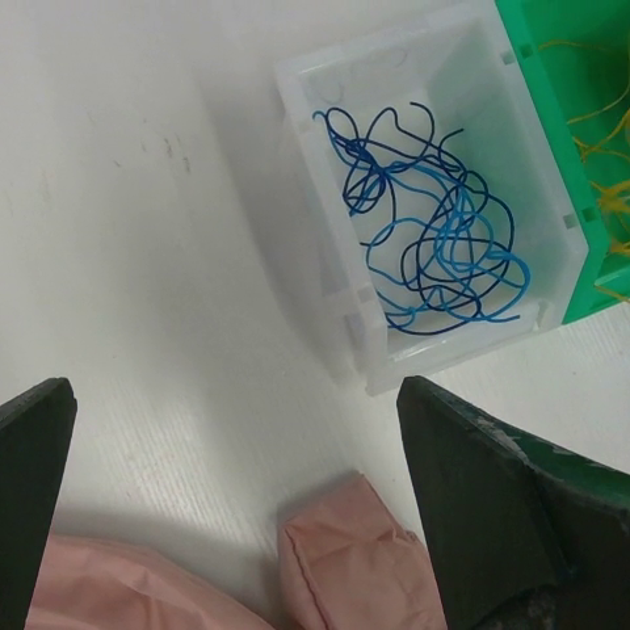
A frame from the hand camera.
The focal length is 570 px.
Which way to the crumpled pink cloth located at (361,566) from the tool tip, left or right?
right
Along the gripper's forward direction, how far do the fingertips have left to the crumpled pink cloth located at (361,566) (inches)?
0.7 inches
